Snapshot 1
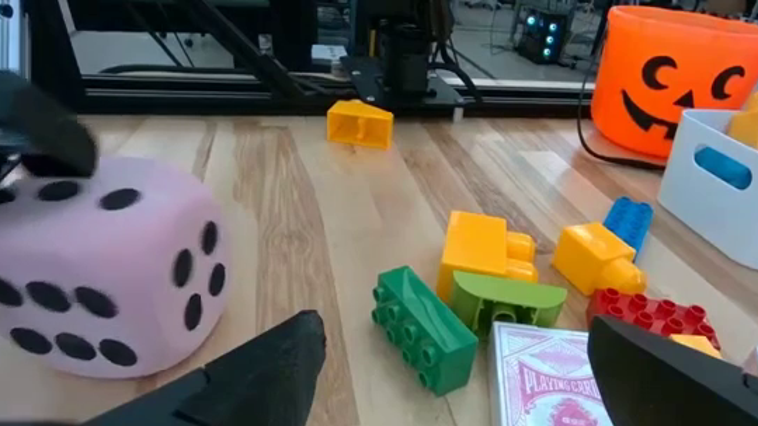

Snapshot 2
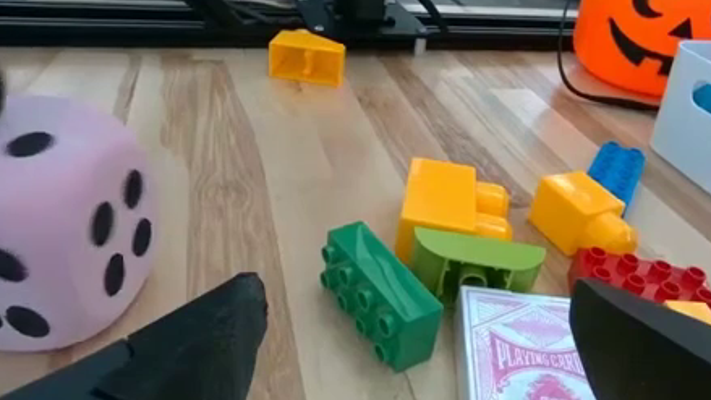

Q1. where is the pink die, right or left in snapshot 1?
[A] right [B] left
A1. [B]

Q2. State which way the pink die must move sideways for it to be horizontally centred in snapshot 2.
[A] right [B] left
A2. [A]

